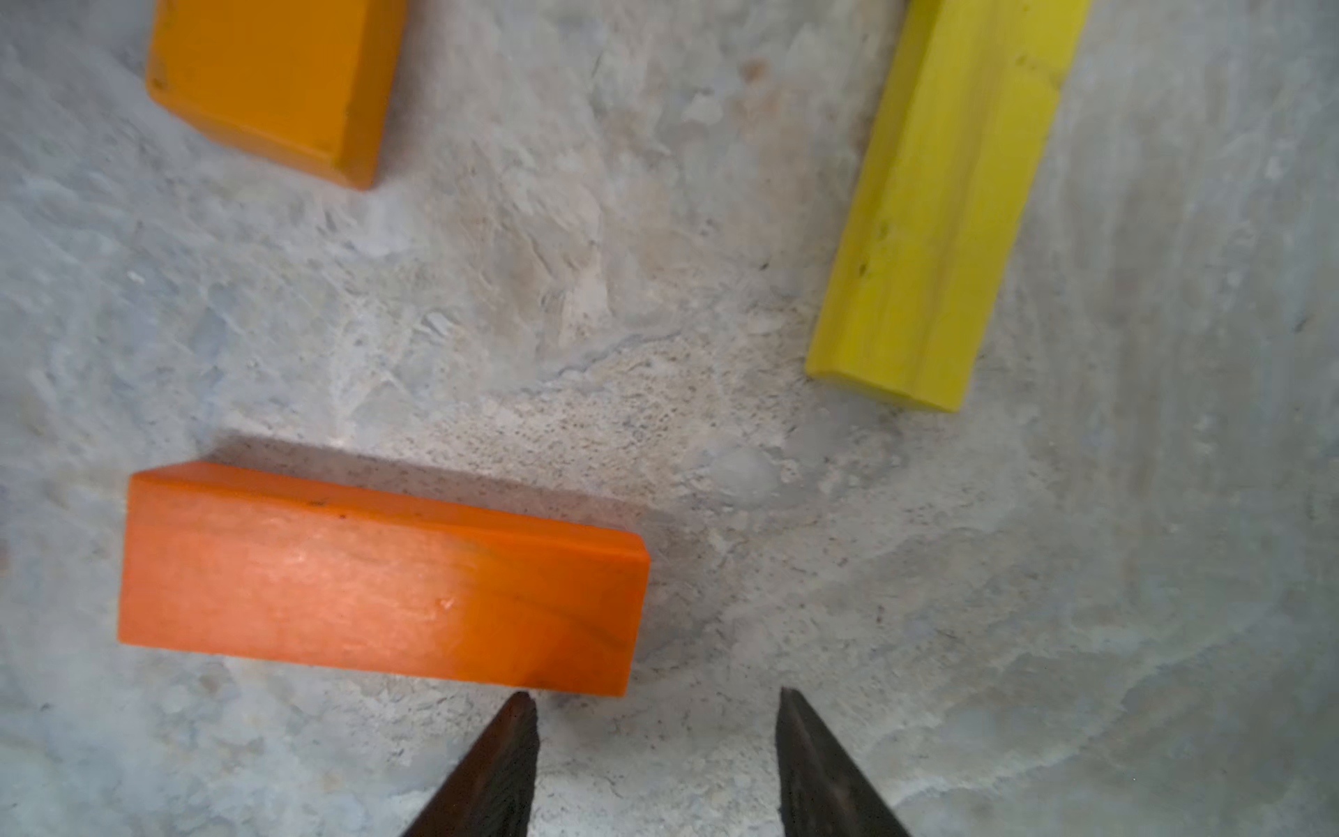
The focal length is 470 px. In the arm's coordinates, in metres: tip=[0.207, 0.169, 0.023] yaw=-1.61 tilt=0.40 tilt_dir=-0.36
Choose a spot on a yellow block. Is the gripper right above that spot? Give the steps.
Yellow block: pixel (983, 56)
Where the gripper would land: (643, 668)
Error right in the image: about 0.063 m
Error up in the image: about 0.121 m
Image right, in the arm's axes = (cos(yaw), sin(yaw)) = (cos(-1.61), sin(-1.61)) = (-0.039, -0.999)
Image up, in the arm's axes = (-sin(yaw), cos(yaw)) = (0.999, -0.039)
Move = error right * image right + error up * image up = 0.063 * (-0.039, -0.999) + 0.121 * (0.999, -0.039) = (0.118, -0.068) m
Goal = tip + move = (0.207, 0.169) + (0.118, -0.068) = (0.325, 0.101) m
Distance to move = sqrt(0.118^2 + (-0.068)^2) = 0.136 m
Lined up (within 0.02 m)? 0.136 >= 0.02, so no
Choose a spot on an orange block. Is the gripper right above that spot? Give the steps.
Orange block: pixel (272, 568)
Where the gripper would land: (643, 668)
Error right in the image: about -0.067 m
Error up in the image: about 0.030 m
Image right, in the arm's axes = (cos(yaw), sin(yaw)) = (cos(-1.61), sin(-1.61)) = (-0.039, -0.999)
Image up, in the arm's axes = (-sin(yaw), cos(yaw)) = (0.999, -0.039)
Move = error right * image right + error up * image up = -0.067 * (-0.039, -0.999) + 0.030 * (0.999, -0.039) = (0.033, 0.066) m
Goal = tip + move = (0.207, 0.169) + (0.033, 0.066) = (0.240, 0.235) m
Distance to move = sqrt(0.033^2 + 0.066^2) = 0.074 m
Lined up (within 0.02 m)? 0.074 >= 0.02, so no
